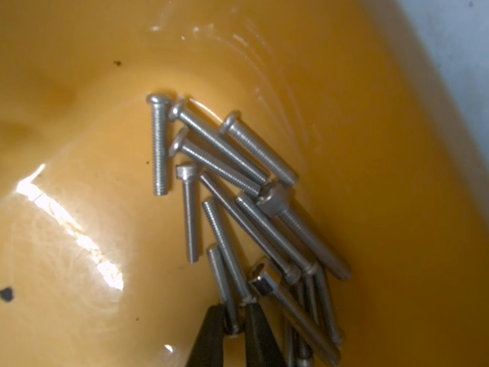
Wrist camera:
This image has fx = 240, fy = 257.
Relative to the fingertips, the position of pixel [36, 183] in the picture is higher.
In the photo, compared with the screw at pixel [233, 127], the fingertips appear lower.
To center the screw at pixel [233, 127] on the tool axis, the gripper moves 0.1 cm to the right and 6.3 cm up.
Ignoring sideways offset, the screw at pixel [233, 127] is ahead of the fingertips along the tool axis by 2.3 cm.
